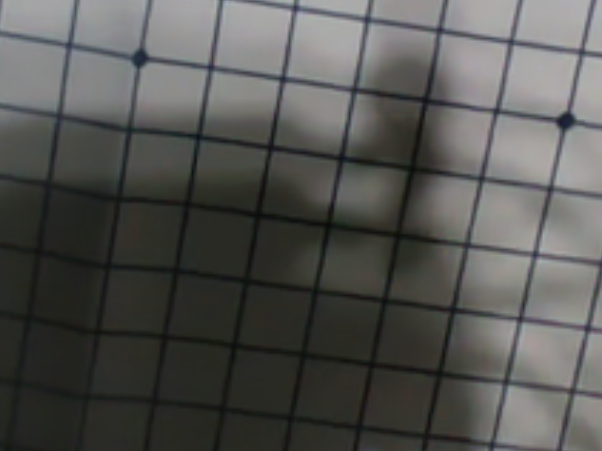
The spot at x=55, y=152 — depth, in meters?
0.40

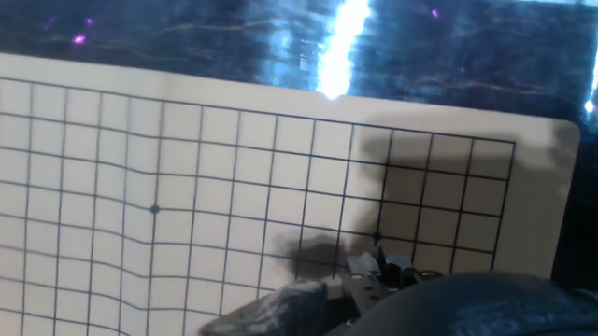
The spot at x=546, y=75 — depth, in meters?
0.24

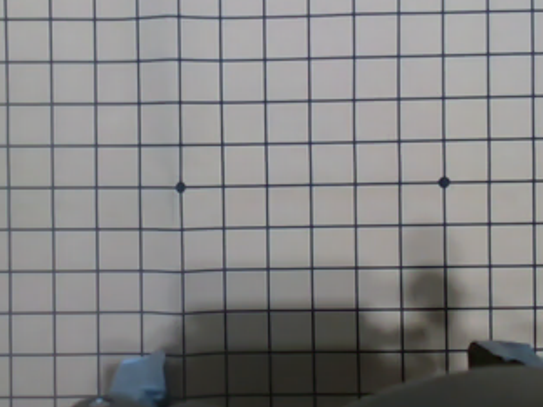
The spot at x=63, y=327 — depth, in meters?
0.42

